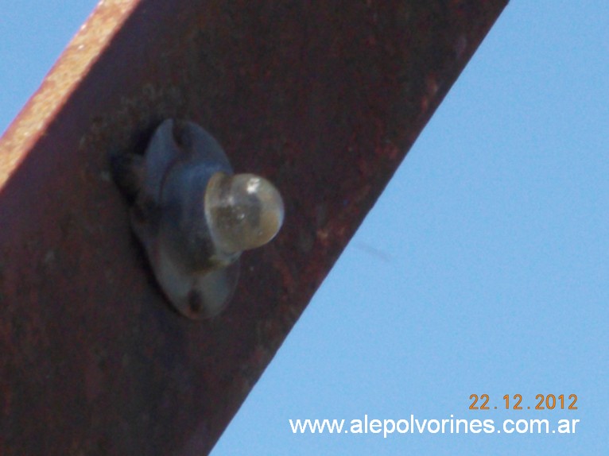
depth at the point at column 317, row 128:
1158 mm
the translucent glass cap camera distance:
1021 mm
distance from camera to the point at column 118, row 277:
1006 mm
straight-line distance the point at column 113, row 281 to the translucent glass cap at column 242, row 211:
76 mm
